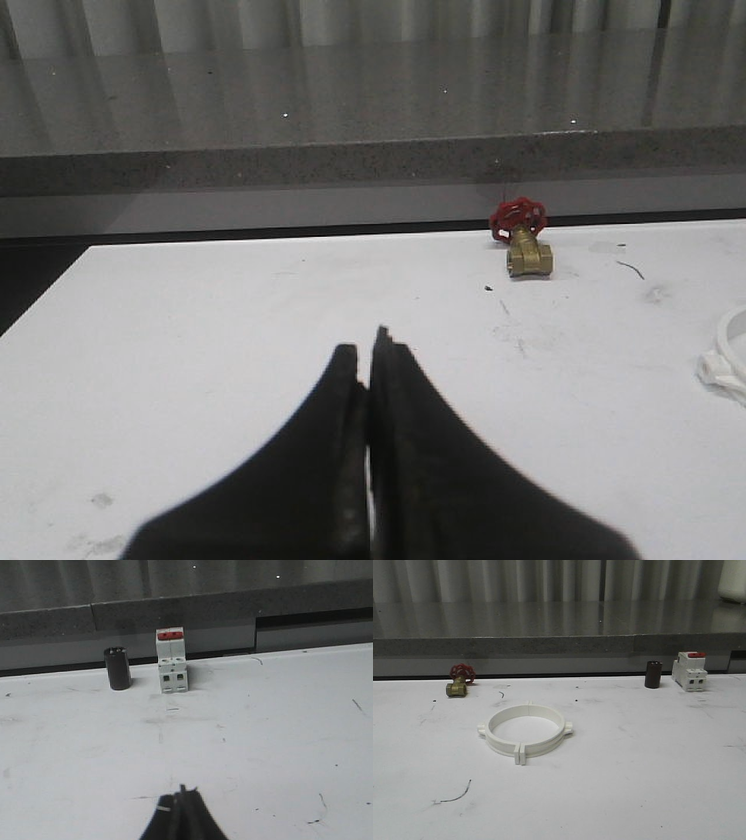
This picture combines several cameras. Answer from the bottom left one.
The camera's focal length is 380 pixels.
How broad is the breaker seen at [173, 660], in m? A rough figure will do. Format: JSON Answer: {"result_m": 0.04}
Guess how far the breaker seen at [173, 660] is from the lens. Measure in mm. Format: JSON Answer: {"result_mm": 469}
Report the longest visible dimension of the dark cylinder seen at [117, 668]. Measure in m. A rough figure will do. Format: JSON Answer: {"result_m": 0.06}
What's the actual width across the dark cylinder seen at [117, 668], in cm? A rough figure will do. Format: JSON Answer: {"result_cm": 3}
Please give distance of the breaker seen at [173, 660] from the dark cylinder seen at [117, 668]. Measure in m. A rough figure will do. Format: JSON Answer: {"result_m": 0.08}
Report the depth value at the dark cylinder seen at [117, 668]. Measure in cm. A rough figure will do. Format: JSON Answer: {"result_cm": 49}
